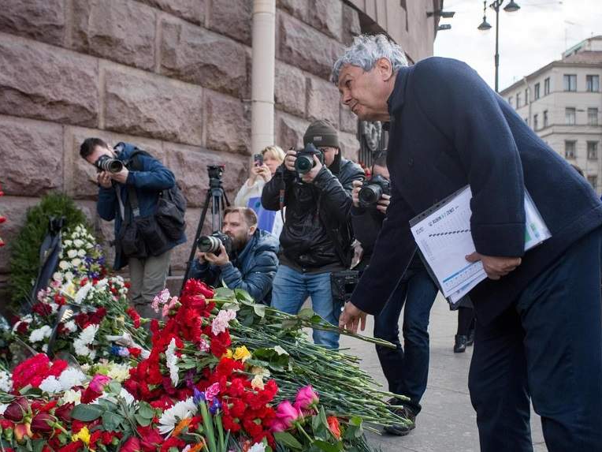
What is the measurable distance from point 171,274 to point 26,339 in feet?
7.17

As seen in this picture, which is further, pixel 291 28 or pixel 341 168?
pixel 291 28

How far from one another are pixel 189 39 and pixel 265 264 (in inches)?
109

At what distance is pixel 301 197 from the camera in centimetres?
425

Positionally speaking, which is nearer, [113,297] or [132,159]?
[113,297]

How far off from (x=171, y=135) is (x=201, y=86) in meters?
0.62

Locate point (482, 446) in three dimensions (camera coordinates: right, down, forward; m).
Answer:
(0.61, 0.74, 2.38)

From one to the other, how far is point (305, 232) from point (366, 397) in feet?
6.56

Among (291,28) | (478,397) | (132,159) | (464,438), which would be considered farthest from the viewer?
(291,28)

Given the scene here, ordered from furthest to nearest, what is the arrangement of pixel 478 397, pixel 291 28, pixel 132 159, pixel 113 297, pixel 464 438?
pixel 291 28
pixel 132 159
pixel 113 297
pixel 464 438
pixel 478 397

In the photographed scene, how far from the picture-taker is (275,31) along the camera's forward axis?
23.7 feet

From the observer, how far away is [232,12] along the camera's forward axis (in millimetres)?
6730

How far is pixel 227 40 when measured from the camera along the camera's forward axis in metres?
6.68

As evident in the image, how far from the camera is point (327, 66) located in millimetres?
8000

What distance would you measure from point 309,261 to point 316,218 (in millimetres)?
258

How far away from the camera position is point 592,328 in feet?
6.76

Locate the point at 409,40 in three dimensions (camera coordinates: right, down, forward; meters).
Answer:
(1.79, -3.06, 11.73)

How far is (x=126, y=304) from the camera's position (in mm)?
4249

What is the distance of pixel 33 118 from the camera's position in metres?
5.07

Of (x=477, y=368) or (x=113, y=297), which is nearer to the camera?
(x=477, y=368)

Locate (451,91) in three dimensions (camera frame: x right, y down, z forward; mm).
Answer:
(458, -409, 2172)

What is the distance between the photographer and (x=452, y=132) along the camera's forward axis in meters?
2.20

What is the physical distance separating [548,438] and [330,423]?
0.63m
